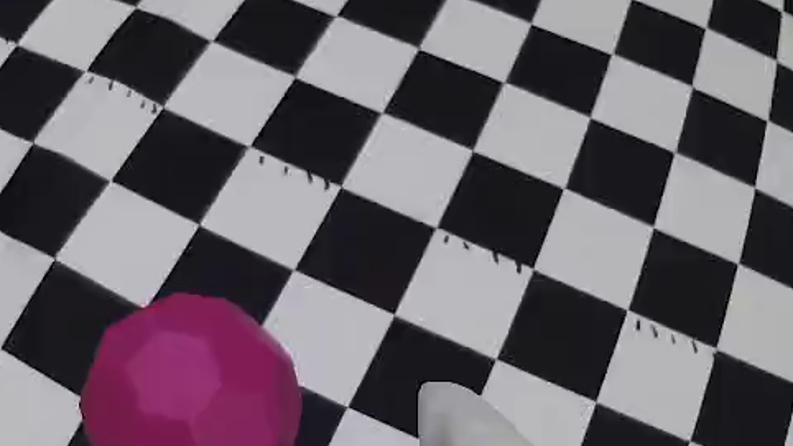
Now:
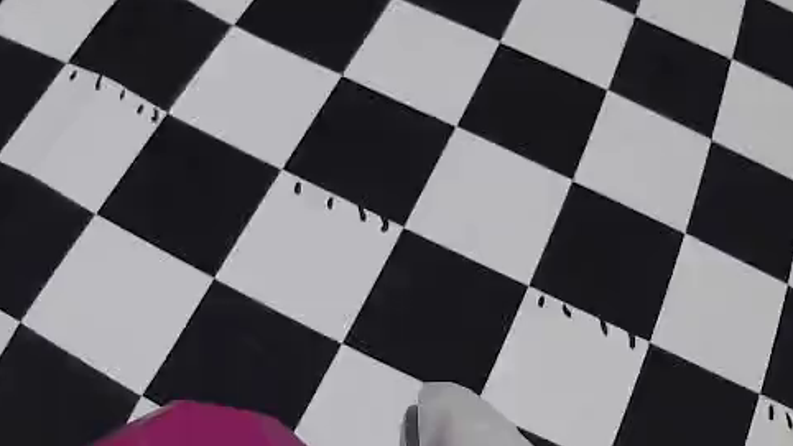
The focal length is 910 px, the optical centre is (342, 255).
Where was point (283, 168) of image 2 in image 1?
[251, 146]
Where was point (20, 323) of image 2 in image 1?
[55, 259]
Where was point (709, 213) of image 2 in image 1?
[586, 173]
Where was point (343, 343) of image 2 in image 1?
[294, 269]
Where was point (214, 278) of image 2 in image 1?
[200, 225]
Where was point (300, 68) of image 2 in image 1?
[263, 72]
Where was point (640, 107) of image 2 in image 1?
[532, 95]
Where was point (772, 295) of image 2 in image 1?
[640, 235]
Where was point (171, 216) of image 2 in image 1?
[167, 182]
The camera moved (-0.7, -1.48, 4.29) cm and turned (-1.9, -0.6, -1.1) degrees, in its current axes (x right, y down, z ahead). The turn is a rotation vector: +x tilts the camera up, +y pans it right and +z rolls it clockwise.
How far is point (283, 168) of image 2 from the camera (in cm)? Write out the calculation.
Same point in image 1: (251, 146)
Lens distortion: small
With the camera's turn undone = (251, 146) rotated by (1.9, 0.6, 1.1) degrees = (263, 114)
Parallax in y = 114 − 168 = -54 px
Pixels from centre = 114 − 255 = -141 px
Depth = (focal length × move down − pixels from centre × move ahead) / parallax = (910 × (-1.48) − (-141) × 4.29) / (-54) = (-1346.8 − (-604.89)) / (-54) = -741.91 / (-54) = 13.7 cm
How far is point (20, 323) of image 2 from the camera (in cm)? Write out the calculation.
Same point in image 1: (55, 259)
Lens distortion: too large to triangulate
Estimated depth ≈ 12.0 cm
